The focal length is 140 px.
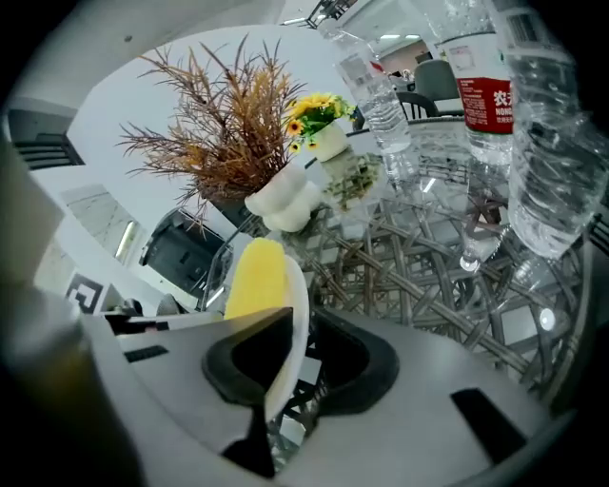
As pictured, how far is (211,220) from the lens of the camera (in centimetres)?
163.2

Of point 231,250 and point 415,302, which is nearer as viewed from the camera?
point 415,302

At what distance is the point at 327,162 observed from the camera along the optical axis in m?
0.371

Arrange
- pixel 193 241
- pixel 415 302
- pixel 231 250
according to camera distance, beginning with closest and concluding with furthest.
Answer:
pixel 415 302 → pixel 231 250 → pixel 193 241

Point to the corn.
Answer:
(255, 279)

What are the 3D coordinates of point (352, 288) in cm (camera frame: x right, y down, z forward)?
(4.6, 4.6, 12.5)

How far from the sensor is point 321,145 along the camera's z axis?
334mm

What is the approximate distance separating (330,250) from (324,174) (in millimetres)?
232

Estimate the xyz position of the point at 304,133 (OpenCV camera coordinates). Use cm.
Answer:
(0.5, -26.1, 30.7)

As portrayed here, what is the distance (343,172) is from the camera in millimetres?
279

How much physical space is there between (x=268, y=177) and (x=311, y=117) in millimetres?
243

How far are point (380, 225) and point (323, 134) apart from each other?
0.994ft

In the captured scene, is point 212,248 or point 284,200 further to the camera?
point 212,248

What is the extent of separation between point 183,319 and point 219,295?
17.2 cm

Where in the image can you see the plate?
[297,309]

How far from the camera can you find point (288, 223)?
20.2 cm

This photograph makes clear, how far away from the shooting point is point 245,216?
1145 mm

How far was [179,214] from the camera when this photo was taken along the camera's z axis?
1.059 m

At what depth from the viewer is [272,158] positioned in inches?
6.14
